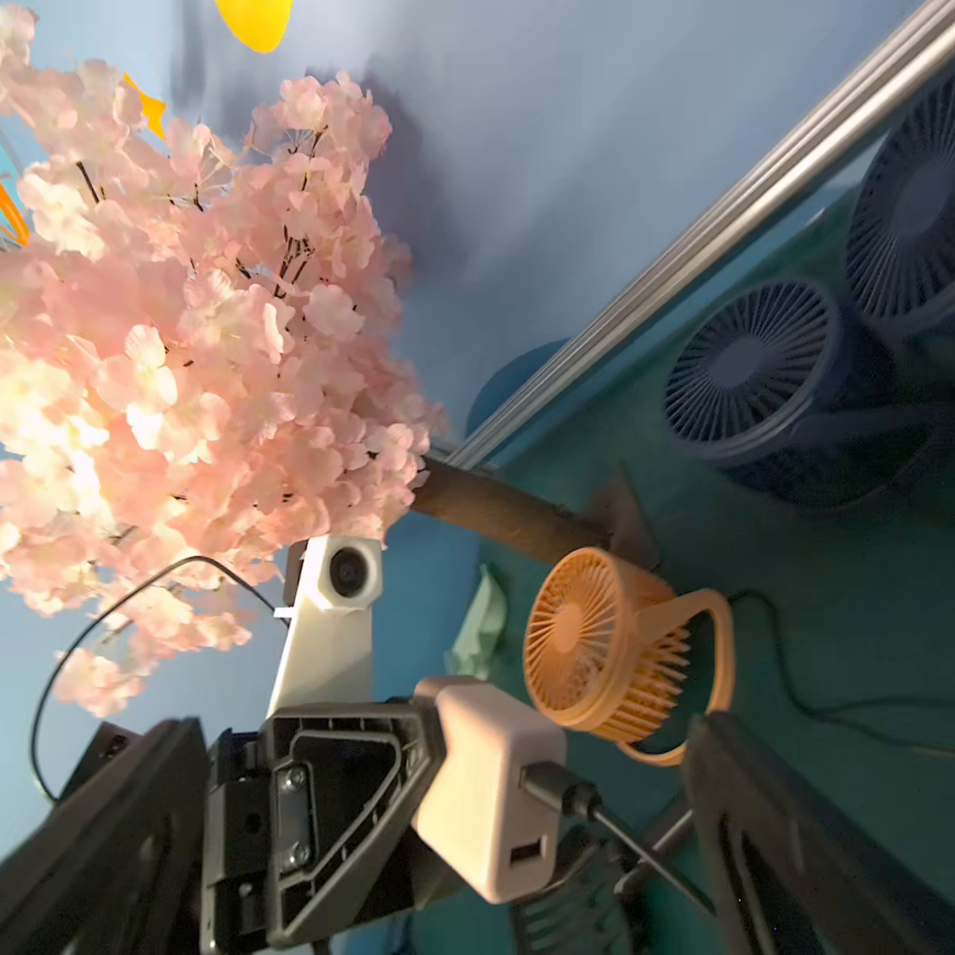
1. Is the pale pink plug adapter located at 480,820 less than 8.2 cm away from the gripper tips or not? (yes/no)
yes
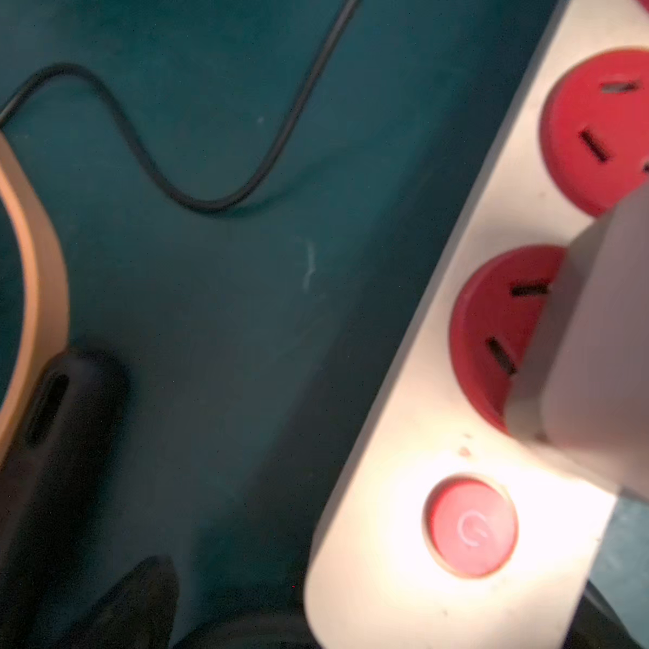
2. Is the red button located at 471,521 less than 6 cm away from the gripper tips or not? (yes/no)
yes
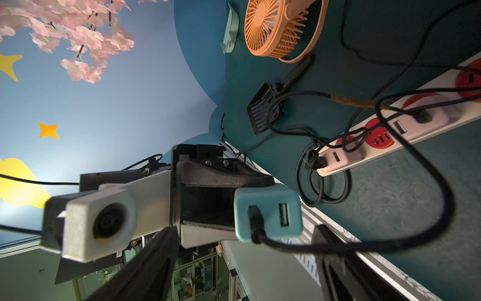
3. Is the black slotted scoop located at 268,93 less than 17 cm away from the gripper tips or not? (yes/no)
no
